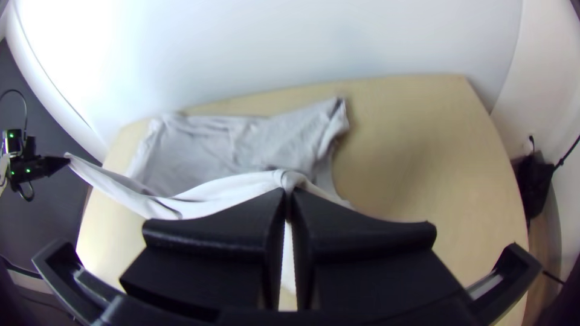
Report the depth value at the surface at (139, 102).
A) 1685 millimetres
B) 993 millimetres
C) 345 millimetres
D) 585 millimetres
D
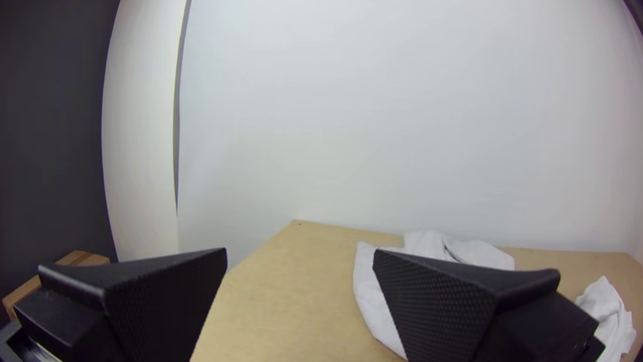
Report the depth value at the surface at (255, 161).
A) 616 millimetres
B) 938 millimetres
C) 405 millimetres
A
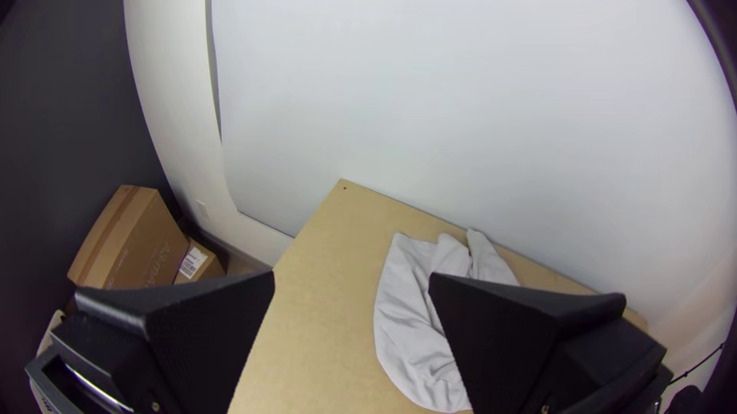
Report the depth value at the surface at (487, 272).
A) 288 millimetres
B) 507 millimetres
B
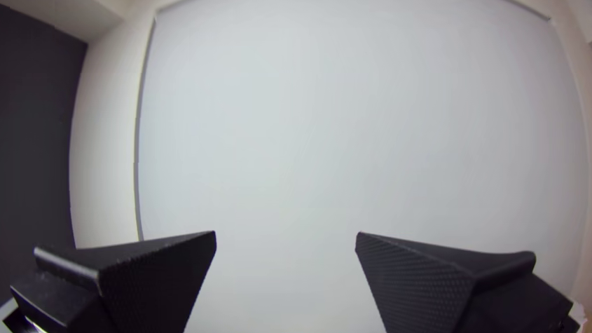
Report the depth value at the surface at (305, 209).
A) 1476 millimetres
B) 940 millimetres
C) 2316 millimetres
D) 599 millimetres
D
